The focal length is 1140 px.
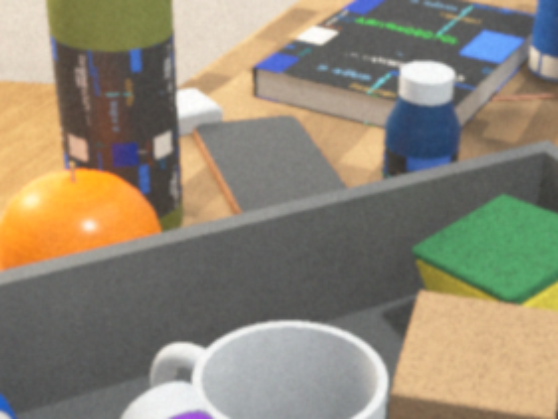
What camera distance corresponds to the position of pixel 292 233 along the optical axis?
57.3cm

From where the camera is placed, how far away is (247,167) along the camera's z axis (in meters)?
0.755

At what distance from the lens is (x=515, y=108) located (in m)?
0.867

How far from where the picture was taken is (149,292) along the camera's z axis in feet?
1.797

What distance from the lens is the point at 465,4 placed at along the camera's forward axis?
3.260ft

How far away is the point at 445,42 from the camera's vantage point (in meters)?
0.915
